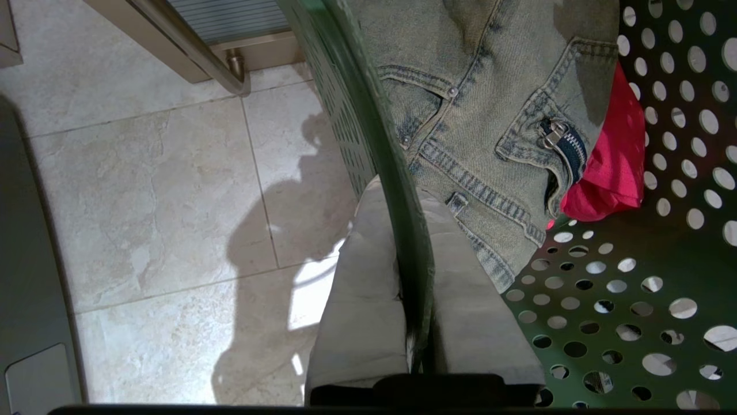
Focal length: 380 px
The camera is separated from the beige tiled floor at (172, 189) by 29.4 inches.
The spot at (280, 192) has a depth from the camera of 29.1 inches.
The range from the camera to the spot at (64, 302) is 28.8 inches.
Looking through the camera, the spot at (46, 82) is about 30.1 inches away.
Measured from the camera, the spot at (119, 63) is 30.0 inches away.
